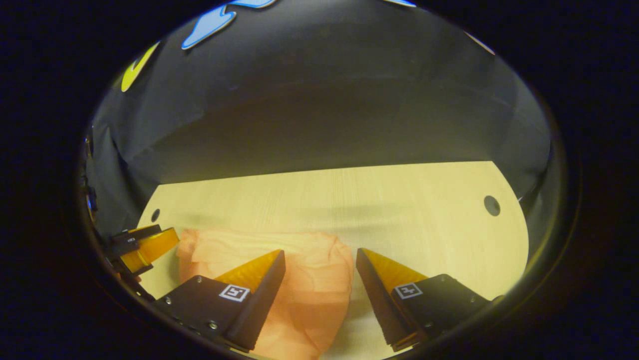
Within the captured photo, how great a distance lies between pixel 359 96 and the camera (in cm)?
18.4

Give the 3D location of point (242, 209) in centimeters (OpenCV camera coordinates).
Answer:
(-19.2, 7.2, 35.7)

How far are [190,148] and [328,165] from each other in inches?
13.17

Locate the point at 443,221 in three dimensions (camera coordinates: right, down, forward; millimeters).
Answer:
(252, 87, 247)

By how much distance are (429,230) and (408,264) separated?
3.49 inches

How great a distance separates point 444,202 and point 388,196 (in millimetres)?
139

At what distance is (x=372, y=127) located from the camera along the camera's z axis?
23.2 cm

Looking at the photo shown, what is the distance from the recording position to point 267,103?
20.0 cm

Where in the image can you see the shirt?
[299,285]

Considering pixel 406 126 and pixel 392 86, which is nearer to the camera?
pixel 392 86

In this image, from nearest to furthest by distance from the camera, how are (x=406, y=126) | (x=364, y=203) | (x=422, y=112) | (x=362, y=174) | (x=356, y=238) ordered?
1. (x=422, y=112)
2. (x=406, y=126)
3. (x=356, y=238)
4. (x=364, y=203)
5. (x=362, y=174)

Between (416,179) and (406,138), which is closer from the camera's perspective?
(406,138)

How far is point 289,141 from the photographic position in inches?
10.60

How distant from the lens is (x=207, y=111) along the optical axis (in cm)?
20.3

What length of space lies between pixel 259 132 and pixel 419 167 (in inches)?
15.45

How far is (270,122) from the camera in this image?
0.759ft

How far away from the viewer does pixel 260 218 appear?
33.1 centimetres

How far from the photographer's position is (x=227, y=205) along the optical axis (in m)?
0.374
